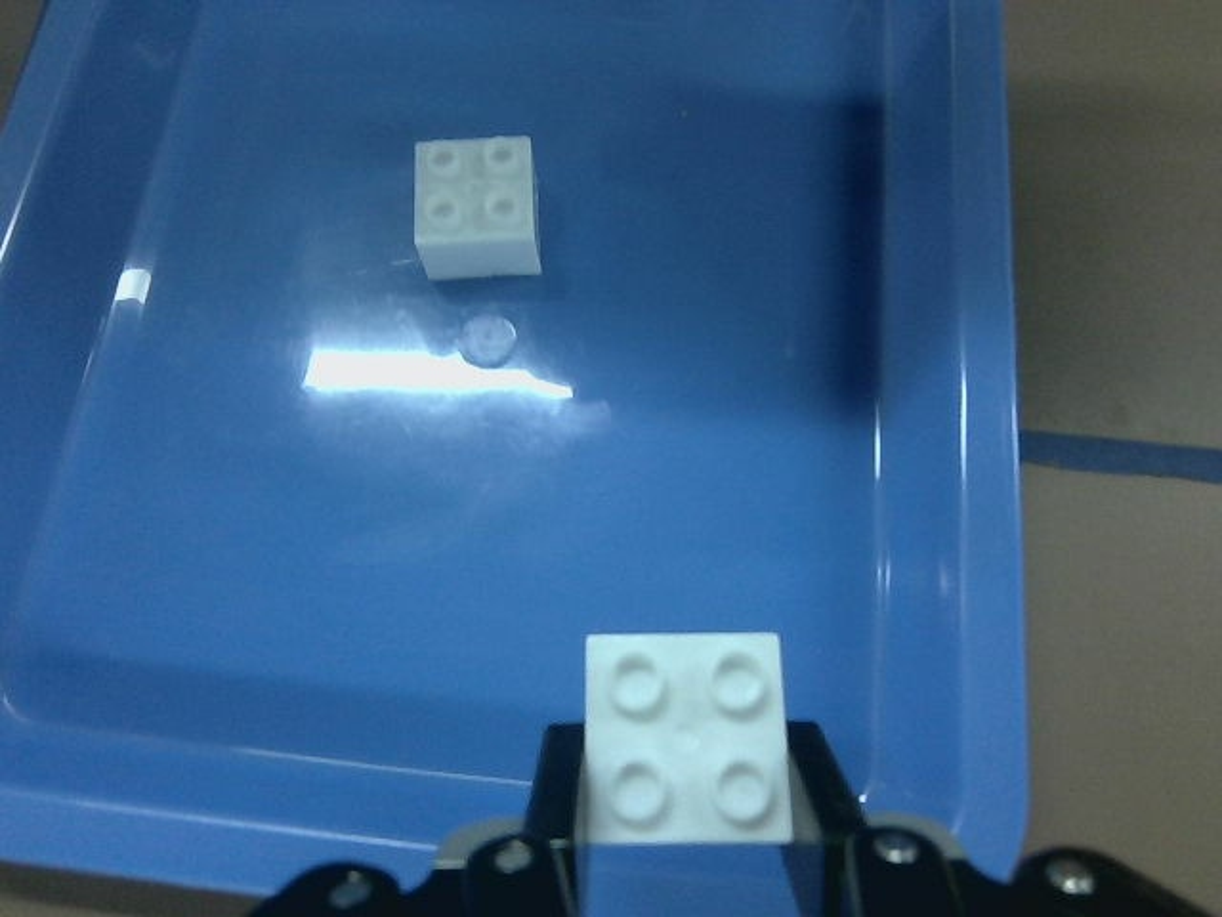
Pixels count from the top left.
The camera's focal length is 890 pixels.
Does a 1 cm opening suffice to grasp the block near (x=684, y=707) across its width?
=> no
